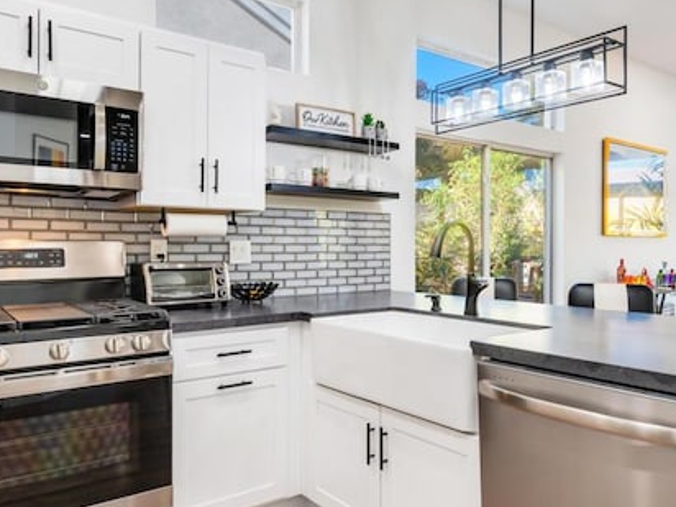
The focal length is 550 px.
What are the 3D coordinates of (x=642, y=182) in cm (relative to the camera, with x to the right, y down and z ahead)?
(312, -73, 593)

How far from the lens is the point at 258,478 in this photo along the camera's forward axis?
7.67 feet

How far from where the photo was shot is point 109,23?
2.23 meters

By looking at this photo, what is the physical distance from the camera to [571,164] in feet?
16.7

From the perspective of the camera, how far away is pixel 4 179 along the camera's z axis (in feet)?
6.36

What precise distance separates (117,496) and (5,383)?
0.57 metres

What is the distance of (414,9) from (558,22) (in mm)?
1635

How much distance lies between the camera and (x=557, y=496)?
1533mm

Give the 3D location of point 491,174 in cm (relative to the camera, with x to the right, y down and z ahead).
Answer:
(121, -63, 449)

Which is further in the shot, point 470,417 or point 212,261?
point 212,261

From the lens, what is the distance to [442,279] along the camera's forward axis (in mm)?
4075

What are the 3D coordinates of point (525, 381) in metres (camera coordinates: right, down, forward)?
(0.52, 0.36, 1.59)

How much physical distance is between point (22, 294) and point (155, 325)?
0.69 meters

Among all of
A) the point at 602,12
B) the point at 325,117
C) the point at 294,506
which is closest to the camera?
the point at 294,506

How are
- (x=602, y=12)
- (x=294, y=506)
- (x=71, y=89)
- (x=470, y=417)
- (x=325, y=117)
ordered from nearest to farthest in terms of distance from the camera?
(x=470, y=417) < (x=71, y=89) < (x=294, y=506) < (x=325, y=117) < (x=602, y=12)

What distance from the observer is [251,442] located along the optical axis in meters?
2.32

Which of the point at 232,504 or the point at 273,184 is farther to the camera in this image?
the point at 273,184

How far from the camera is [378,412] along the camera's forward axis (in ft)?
6.80

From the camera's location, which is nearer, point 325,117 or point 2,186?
point 2,186

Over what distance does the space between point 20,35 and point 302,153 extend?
62.0 inches

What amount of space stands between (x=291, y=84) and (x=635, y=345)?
227 centimetres

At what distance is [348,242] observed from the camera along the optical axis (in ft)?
11.3

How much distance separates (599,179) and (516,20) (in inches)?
69.0
